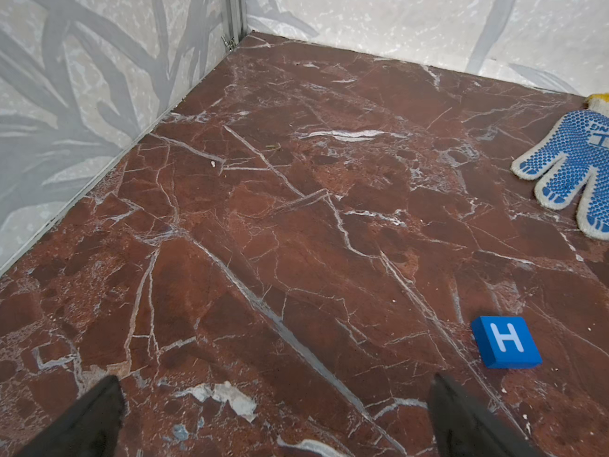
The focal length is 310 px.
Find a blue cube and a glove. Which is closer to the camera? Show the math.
Blue cube: at (502, 336), depth ≈ 21.3 cm
Glove: at (608, 149), depth ≈ 33.1 cm
Depths: 21.3 < 33.1
Answer: blue cube
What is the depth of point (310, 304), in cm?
24.5
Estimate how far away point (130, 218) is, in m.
0.299
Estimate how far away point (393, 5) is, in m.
0.459
